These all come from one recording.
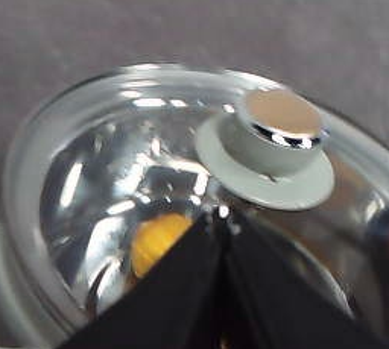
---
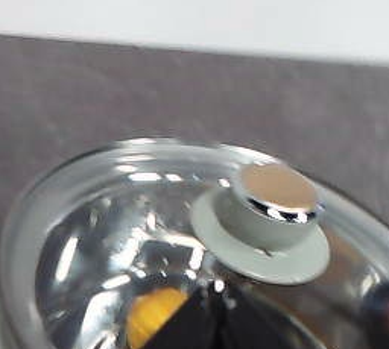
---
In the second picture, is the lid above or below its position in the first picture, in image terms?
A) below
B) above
A

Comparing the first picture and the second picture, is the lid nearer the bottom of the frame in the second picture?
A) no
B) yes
B

